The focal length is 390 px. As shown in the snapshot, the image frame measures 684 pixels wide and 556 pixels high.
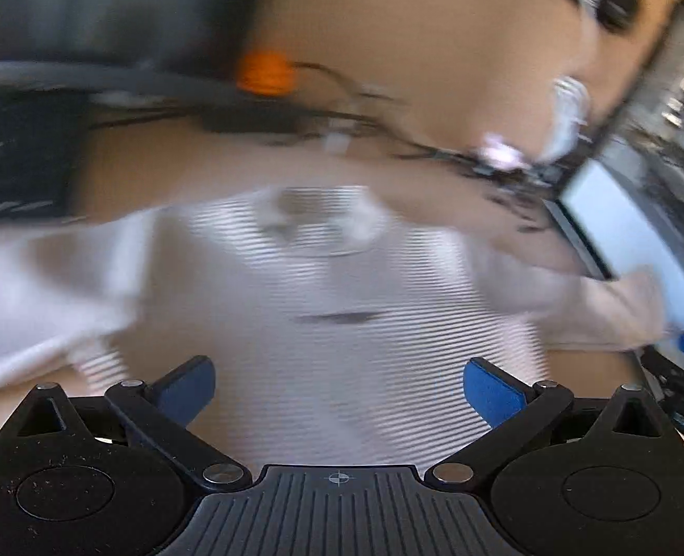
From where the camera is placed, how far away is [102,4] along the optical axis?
16.6 cm

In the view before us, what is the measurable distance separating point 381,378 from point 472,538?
193mm

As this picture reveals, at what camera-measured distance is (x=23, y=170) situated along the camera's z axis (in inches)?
7.73

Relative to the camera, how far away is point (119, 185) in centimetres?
26.6

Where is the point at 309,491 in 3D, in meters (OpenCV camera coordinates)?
(-0.005, 0.035, 0.057)

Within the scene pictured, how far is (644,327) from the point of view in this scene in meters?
0.353

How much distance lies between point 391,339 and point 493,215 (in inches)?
10.89

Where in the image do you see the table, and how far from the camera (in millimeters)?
[440, 192], 435 millimeters

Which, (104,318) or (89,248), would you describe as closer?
(104,318)

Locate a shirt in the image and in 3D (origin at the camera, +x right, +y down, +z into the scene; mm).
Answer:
(316, 287), at (-17, 6, 251)

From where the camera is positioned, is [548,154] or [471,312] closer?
[471,312]

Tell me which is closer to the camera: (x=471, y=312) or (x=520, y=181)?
(x=471, y=312)

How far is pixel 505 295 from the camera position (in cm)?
29.4

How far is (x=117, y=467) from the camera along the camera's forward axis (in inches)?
2.20

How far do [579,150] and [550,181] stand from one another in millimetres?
71

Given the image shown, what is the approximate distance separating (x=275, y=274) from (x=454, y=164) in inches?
13.46

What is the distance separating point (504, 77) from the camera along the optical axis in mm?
430

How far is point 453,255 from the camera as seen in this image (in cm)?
30.5

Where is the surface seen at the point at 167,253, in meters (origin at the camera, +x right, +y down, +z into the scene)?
(-0.111, -0.015, 0.230)
